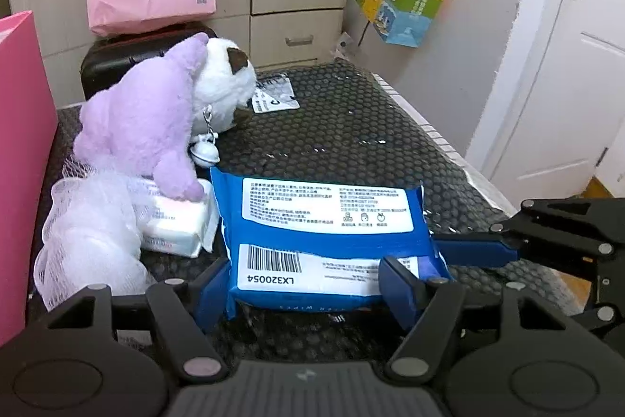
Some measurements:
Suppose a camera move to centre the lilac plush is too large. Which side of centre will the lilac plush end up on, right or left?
Right
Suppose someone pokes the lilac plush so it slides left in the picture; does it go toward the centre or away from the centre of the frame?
Away from the centre
